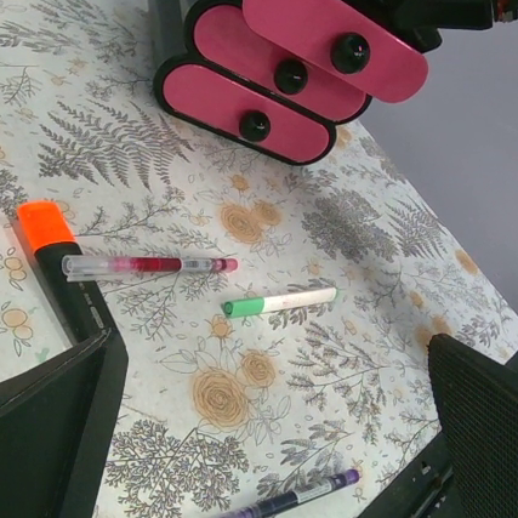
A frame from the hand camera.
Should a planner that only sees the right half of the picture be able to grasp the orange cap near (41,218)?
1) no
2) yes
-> 1) no
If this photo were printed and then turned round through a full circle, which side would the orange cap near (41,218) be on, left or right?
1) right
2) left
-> 2) left
